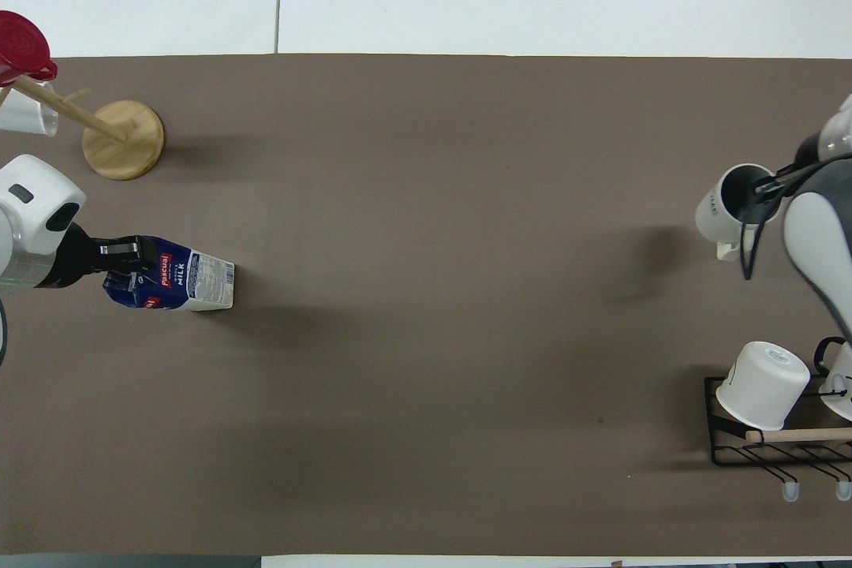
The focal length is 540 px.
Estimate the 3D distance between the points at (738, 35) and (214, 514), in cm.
112.9
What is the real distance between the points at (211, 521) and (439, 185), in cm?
61.8
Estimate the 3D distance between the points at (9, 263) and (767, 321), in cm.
93.0
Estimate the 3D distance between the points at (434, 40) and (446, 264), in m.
0.381
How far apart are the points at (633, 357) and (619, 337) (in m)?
0.038
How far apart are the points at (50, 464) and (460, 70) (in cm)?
88.1
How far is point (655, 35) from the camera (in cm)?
90.6
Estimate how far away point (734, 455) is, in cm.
82.1
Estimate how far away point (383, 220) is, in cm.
87.3
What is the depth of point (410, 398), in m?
0.839
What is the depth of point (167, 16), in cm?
91.7
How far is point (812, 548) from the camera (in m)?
0.814
